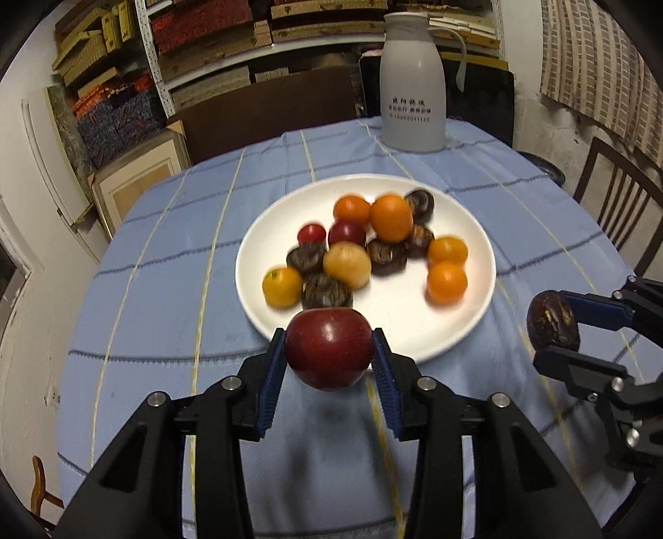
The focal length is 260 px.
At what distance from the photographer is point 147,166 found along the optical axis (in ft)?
3.058

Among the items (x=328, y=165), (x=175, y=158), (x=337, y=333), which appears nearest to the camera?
(x=337, y=333)

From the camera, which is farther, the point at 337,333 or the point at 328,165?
the point at 328,165

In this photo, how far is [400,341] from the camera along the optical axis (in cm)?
19.7

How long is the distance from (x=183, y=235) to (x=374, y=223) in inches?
12.05

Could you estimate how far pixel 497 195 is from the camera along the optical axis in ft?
1.059

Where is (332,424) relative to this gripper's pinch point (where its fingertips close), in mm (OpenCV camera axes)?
(3, 78, 35)

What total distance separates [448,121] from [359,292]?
24.21 inches

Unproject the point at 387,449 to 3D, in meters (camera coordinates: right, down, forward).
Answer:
(0.042, 0.126, 0.146)

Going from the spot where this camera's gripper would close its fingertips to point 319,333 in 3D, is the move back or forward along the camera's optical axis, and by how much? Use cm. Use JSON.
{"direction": "back", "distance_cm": 3.1}

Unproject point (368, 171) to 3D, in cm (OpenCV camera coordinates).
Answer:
(6.8, -17.3, 41.0)

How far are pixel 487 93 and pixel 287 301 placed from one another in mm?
1684

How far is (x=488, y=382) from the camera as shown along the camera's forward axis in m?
0.162

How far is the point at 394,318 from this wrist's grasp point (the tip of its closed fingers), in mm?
100

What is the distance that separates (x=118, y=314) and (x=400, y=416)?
1.227ft

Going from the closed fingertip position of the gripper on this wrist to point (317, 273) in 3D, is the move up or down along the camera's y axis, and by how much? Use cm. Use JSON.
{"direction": "up", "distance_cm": 3.4}

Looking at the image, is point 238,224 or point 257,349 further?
point 238,224

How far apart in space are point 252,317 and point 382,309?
0.366ft

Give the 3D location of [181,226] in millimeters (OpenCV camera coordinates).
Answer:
(-253, -79, 383)

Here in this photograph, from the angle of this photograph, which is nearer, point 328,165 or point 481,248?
point 481,248

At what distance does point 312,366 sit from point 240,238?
0.272 meters

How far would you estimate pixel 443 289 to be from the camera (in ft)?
0.639

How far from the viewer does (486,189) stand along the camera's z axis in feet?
1.103

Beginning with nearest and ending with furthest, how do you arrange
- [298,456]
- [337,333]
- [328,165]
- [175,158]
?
[337,333], [298,456], [328,165], [175,158]

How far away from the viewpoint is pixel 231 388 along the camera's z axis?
0.074m

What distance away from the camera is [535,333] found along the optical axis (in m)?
0.091

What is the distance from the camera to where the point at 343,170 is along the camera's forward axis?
1.388 feet
